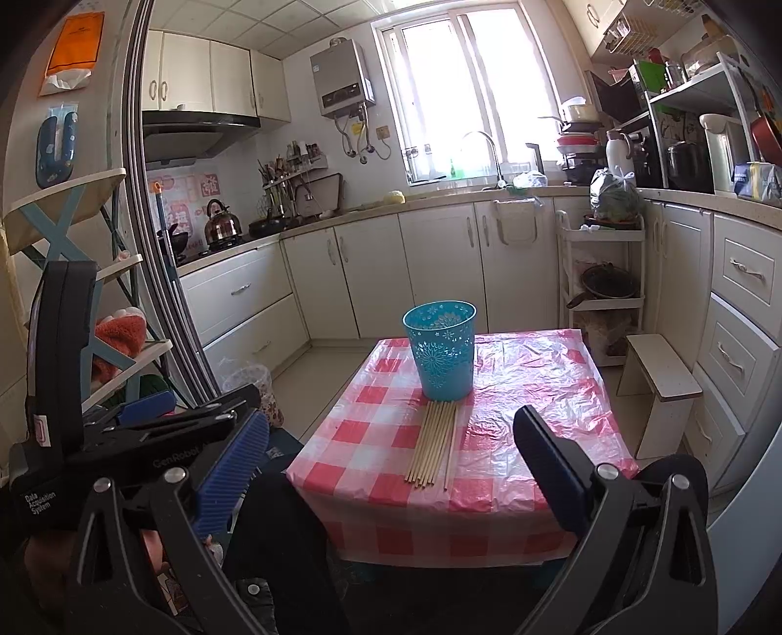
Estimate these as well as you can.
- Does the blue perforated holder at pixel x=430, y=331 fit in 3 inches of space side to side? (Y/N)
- N
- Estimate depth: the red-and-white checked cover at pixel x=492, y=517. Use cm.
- approx. 31.0 centimetres
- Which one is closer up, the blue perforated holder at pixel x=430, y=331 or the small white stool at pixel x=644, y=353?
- the blue perforated holder
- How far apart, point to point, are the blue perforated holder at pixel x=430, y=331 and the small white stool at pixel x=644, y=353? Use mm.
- approx. 818 millimetres
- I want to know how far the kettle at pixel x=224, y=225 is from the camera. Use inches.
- approx. 59.6 inches
